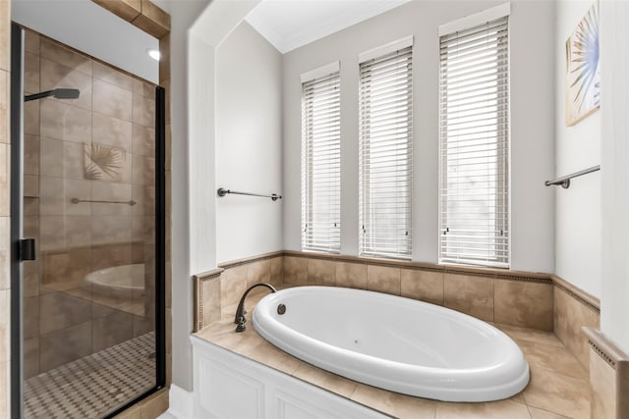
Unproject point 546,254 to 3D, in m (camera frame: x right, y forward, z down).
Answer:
(1.36, 1.57, 0.26)

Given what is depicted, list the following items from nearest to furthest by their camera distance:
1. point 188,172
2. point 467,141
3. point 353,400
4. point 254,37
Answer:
point 353,400 < point 188,172 < point 467,141 < point 254,37

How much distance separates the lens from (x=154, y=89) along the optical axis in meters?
1.55

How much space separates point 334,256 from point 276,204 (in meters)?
0.73

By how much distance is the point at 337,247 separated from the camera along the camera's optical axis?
2.32m

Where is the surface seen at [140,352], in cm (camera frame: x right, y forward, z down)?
(-99, 152, 81)

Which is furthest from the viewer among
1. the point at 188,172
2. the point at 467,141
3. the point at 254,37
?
the point at 254,37

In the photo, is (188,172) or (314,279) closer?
(188,172)

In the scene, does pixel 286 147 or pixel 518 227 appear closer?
pixel 518 227

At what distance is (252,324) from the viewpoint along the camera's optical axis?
161cm

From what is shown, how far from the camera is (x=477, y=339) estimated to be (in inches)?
56.6

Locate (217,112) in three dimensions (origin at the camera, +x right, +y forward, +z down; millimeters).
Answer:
(-698, 1937, -701)

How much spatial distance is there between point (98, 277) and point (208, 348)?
0.67 metres

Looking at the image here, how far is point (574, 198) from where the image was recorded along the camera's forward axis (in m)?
1.31

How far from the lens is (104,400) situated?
4.44 ft

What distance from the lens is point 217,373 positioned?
1.39 m

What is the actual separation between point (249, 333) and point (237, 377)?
24 cm

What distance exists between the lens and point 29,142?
1126mm

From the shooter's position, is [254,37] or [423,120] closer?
[423,120]

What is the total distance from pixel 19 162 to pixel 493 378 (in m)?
2.04

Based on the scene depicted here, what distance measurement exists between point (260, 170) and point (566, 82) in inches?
78.9

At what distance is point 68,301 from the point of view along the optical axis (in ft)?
4.13

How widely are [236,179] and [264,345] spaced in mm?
1219
